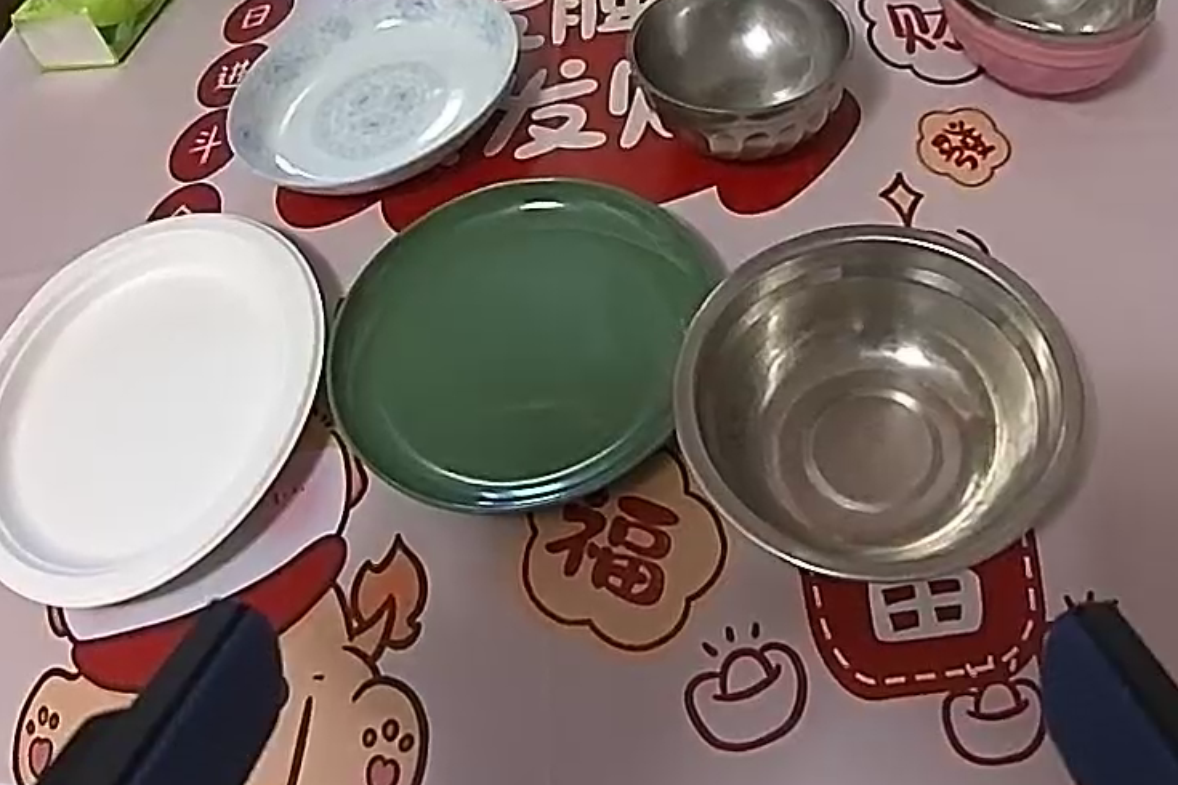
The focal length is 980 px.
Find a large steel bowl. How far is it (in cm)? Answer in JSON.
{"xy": [879, 396], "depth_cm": 40.5}
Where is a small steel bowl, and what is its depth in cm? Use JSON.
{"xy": [742, 63], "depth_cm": 49.2}
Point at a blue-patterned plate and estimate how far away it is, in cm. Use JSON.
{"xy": [374, 108], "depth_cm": 54.8}
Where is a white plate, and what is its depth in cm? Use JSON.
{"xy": [146, 412], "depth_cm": 44.6}
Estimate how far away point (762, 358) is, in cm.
39.6
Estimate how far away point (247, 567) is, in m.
0.394
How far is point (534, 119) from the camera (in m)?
0.534
